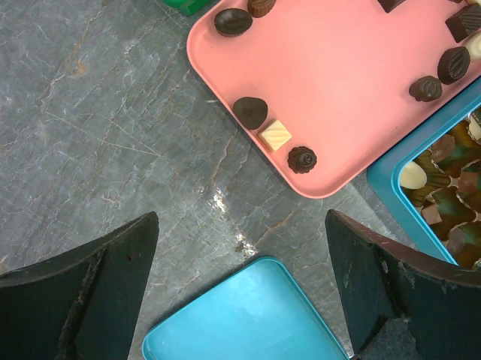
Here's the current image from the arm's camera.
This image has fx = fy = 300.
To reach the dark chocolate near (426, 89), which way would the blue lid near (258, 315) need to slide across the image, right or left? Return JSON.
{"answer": "right"}

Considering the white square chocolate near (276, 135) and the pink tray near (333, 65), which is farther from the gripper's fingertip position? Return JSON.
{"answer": "pink tray"}

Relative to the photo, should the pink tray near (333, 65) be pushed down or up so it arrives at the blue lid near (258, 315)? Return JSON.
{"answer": "down"}

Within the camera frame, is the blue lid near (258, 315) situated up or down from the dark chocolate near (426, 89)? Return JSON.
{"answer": "down"}

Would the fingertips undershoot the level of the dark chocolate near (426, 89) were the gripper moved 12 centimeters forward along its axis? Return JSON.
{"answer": true}

